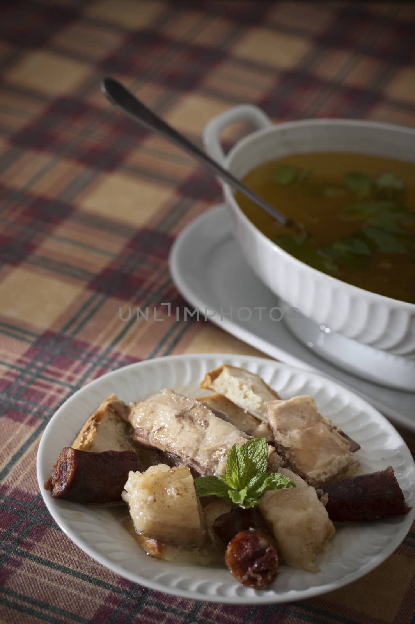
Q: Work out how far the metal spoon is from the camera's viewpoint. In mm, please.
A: 788
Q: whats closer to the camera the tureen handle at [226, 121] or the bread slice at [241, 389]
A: bread slice
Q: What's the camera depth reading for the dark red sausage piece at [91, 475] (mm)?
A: 598
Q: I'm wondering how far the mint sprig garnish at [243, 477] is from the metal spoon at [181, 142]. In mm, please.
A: 300
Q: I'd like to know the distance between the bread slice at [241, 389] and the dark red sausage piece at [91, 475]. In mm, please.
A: 119
